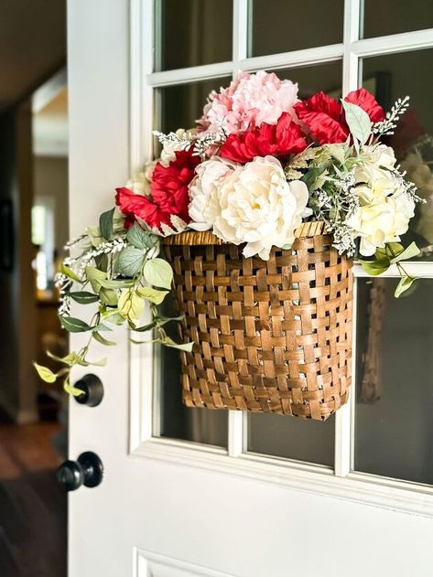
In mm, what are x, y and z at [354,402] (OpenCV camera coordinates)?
(221, 183, 1075)

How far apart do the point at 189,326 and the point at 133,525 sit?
443mm

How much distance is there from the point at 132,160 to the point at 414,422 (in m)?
0.66

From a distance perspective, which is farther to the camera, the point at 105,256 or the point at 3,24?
the point at 3,24

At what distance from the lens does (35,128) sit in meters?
7.04

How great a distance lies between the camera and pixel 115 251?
1009 millimetres

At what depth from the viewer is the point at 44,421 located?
17.3 feet

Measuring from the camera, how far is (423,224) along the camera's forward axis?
100 cm

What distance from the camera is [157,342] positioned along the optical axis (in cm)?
111

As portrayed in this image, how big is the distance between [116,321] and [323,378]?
0.32 m

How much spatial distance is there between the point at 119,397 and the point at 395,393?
0.51 metres

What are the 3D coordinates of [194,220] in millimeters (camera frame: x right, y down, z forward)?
(-30, -93, 926)

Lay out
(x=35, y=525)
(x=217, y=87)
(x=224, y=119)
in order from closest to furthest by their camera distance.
(x=224, y=119), (x=217, y=87), (x=35, y=525)

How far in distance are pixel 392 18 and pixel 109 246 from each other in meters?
0.55

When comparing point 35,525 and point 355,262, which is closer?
point 355,262

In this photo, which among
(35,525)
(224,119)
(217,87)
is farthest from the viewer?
(35,525)

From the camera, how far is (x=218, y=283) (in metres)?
0.97

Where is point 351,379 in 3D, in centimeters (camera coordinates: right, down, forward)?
(21, 14, 105)

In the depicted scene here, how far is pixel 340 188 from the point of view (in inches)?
34.6

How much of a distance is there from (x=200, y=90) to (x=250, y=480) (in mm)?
683

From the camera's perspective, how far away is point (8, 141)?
5.25m

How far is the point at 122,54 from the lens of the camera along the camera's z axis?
4.06ft

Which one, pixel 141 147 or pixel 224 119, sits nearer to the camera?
pixel 224 119
